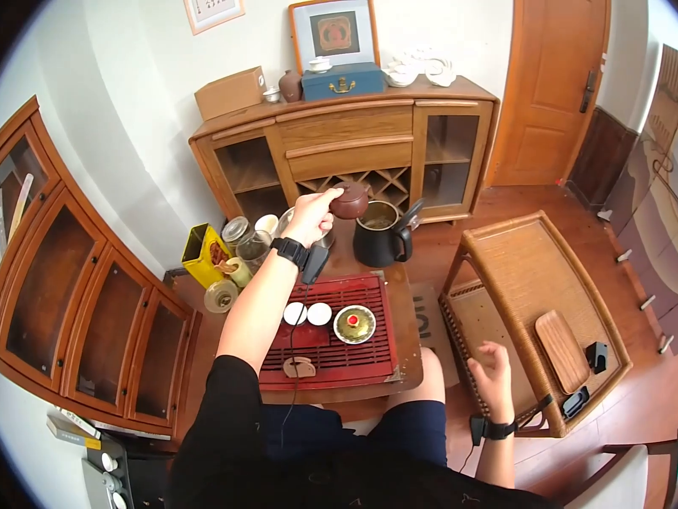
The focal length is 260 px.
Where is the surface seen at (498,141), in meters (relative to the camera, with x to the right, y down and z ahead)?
(1.077, -0.785, 1.417)

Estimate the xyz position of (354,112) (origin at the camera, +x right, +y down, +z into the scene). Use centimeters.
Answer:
(5.7, -59.2, 97.6)

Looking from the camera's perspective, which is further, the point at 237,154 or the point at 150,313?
the point at 237,154

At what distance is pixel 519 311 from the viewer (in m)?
0.583

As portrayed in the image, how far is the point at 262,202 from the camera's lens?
1574 mm

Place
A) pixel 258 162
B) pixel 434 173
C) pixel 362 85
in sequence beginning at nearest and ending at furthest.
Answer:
pixel 362 85 → pixel 258 162 → pixel 434 173

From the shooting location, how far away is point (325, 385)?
512 millimetres

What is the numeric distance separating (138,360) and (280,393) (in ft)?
3.050

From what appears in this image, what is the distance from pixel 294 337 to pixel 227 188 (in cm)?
92.3

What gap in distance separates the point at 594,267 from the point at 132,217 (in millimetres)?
3215

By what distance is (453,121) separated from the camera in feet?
4.575

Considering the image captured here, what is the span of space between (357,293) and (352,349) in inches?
5.47

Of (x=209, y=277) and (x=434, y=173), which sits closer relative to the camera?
(x=209, y=277)

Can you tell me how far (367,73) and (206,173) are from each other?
84.3 cm

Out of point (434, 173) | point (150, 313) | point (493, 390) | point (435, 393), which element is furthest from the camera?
point (434, 173)

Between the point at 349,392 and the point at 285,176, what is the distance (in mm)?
985

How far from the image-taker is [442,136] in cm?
158.0

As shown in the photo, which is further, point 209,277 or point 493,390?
point 209,277

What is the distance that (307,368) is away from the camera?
0.506 meters

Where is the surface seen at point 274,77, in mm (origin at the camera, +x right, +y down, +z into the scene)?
(-332, -866, 1042)

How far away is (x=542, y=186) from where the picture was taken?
5.466ft

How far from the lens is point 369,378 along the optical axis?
499mm

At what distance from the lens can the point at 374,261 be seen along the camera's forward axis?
0.730 meters
